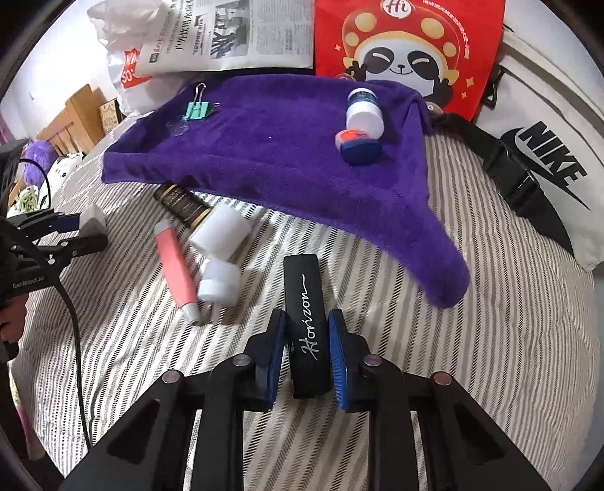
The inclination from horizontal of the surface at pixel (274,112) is 1°.
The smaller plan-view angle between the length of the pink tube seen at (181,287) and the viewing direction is 28°.
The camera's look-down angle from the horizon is 57°.
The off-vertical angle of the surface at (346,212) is 1°.
